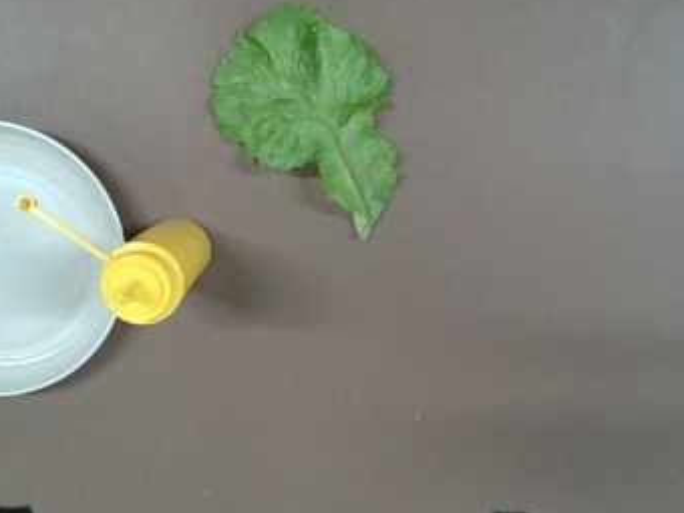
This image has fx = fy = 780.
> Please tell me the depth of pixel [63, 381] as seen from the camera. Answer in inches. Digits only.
23.1
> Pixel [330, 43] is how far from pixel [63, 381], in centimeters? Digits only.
32.1
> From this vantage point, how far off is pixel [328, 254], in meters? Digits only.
0.581
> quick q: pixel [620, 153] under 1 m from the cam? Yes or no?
Yes
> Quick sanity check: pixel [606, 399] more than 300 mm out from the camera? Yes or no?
Yes
